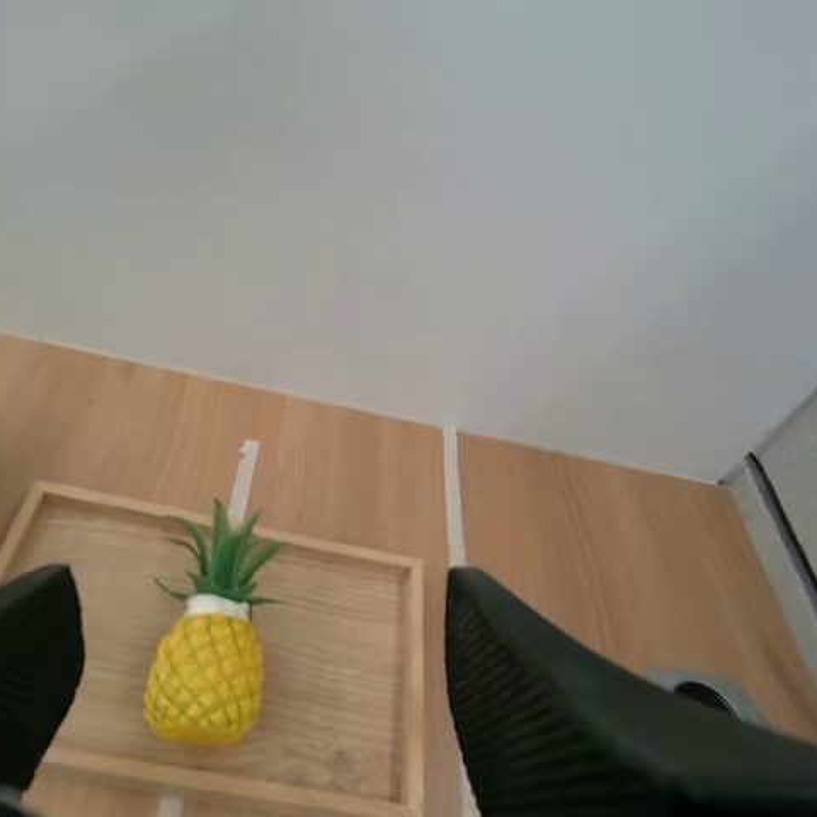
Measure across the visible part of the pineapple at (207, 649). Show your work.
Actual size ~ 12.4 cm
Edges: (197, 742), (224, 507)
Apparent size = sqrt((224 - 197)**2 + (742 - 507)**2) = 237 px
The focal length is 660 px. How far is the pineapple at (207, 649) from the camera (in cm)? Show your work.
Distance = focal length * actual size / apparent size = 660 * 12.4 / 237 = 34.5 cm
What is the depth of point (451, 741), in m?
0.392
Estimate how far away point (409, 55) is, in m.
0.361
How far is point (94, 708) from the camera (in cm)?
35.5
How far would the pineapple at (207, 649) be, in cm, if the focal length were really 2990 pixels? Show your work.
Distance = focal length * actual size / apparent size = 2990 * 12.4 / 237 = 156.4 cm
